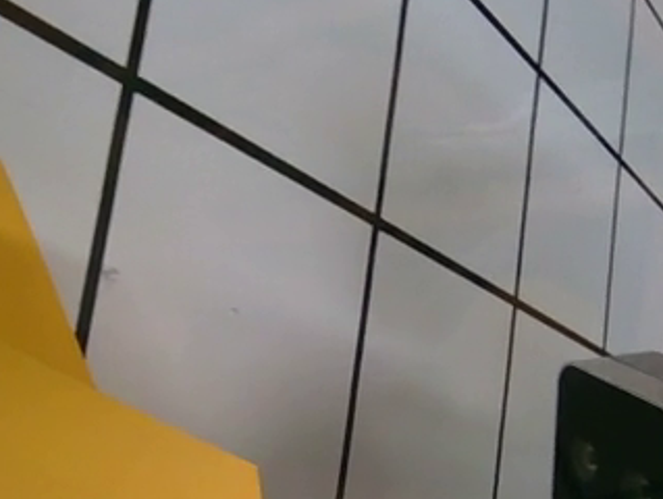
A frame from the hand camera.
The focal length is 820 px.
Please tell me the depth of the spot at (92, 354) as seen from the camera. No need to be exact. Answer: Its depth is about 17 cm.
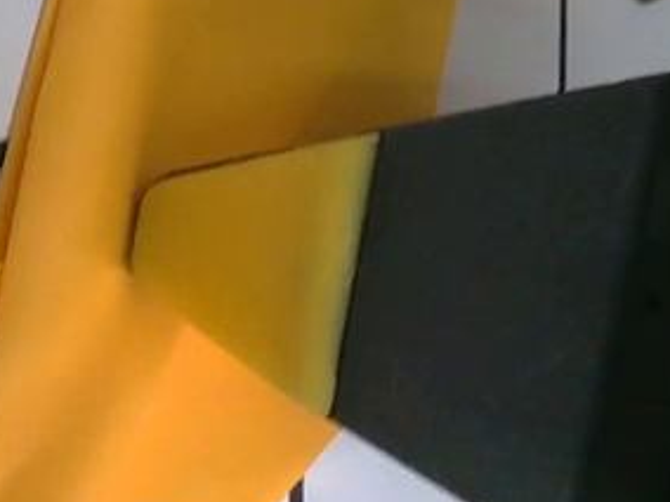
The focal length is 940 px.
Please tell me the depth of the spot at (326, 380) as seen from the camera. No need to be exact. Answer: Its depth is about 12 cm.
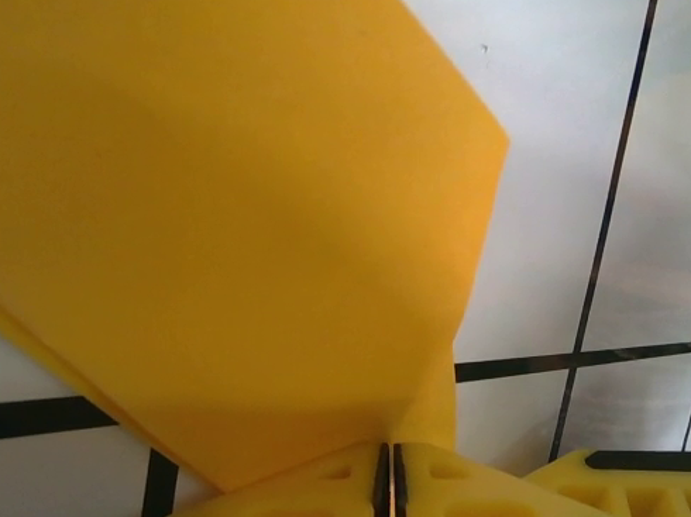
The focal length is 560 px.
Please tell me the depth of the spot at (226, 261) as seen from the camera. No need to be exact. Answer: Its depth is about 7 cm.
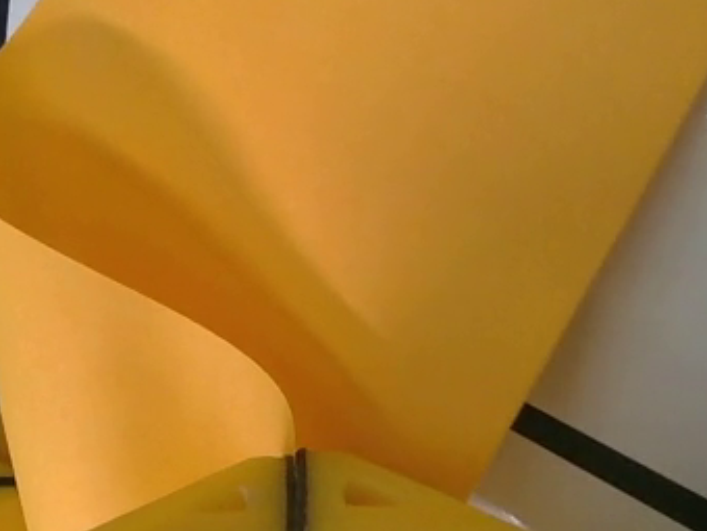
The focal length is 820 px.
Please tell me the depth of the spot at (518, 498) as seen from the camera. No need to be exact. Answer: Its depth is about 10 cm.
